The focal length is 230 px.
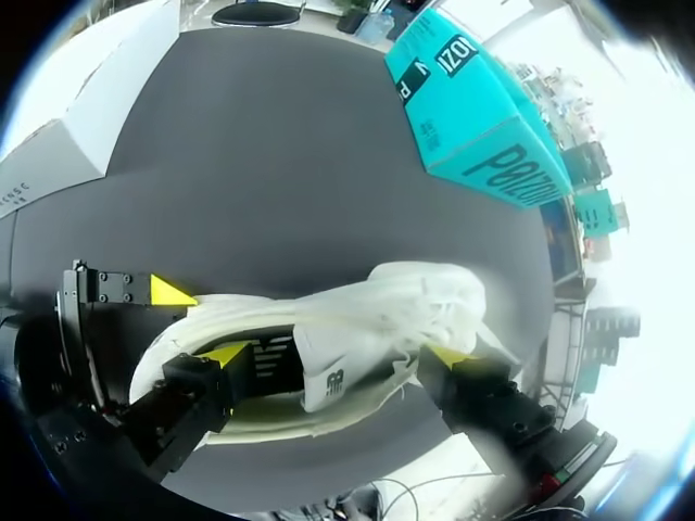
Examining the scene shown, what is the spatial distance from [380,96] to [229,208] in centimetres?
28.0

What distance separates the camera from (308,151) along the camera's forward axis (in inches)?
8.53

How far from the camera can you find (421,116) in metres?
0.261

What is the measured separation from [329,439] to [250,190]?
252 mm

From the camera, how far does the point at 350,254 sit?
8.57 inches

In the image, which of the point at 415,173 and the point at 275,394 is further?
the point at 415,173

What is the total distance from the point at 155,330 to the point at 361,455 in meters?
0.244

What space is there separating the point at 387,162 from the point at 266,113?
0.153 meters

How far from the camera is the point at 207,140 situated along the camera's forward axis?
17.5 cm

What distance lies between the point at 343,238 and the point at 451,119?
0.669ft

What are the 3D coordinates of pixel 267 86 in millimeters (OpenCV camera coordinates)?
(-89, -216, 208)

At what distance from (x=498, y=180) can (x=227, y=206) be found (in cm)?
38.1

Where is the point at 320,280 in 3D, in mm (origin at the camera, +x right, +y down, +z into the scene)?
(-18, 15, 203)

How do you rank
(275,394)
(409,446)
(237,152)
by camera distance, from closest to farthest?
(275,394) < (237,152) < (409,446)

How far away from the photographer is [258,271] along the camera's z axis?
18.2 centimetres

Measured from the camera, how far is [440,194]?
288 mm

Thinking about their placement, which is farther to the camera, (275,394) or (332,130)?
(332,130)

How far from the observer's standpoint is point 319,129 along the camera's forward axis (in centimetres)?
22.6

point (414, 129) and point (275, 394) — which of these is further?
point (414, 129)

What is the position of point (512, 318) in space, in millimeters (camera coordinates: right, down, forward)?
(328, 106, 339)

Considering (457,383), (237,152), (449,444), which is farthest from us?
(449,444)

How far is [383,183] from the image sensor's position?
248 mm

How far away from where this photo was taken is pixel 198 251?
0.163 m
